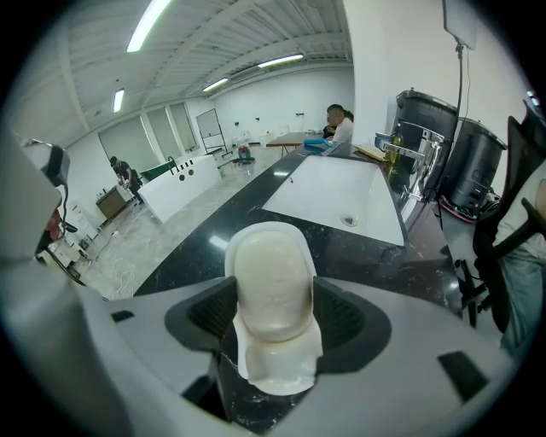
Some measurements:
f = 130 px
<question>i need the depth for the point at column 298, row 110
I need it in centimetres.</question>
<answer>about 350.2 centimetres</answer>
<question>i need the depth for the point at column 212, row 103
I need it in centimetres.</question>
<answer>about 425.0 centimetres</answer>
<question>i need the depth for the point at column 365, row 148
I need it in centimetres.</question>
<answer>about 50.2 centimetres</answer>
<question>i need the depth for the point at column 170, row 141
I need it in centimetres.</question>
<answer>about 364.0 centimetres</answer>
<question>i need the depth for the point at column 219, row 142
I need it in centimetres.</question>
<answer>about 435.1 centimetres</answer>
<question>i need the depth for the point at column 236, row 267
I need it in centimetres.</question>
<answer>about 9.7 centimetres</answer>
